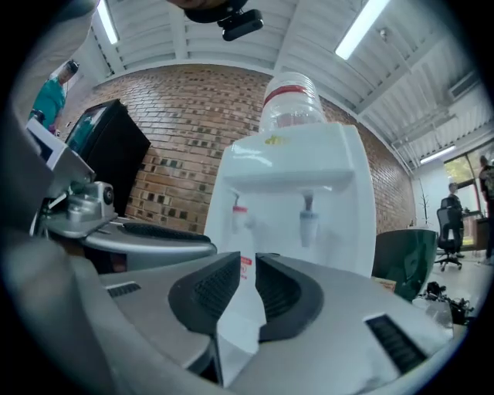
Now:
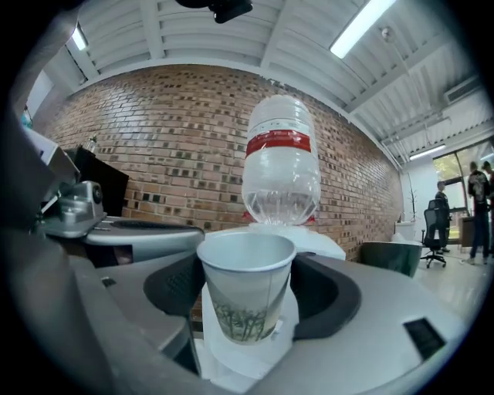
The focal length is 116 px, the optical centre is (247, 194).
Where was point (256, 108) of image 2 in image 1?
[271, 81]
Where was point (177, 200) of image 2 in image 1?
[194, 165]
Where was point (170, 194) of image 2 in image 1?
[187, 160]
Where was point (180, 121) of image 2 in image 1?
[202, 105]
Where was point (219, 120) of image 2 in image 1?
[237, 107]
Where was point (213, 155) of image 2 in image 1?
[230, 132]
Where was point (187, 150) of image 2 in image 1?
[208, 126]
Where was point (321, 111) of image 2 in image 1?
[330, 109]
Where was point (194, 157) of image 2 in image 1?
[214, 132]
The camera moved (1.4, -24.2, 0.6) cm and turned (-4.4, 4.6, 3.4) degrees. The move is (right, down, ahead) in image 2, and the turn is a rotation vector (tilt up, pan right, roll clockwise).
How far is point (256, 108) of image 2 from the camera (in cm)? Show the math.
Match in image 1: (271, 81)
Lens distortion: too large to triangulate
Estimated depth ≈ 36.3 cm
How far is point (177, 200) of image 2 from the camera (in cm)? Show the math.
Match in image 1: (194, 165)
Lens distortion: too large to triangulate
Estimated depth ≈ 63.1 cm
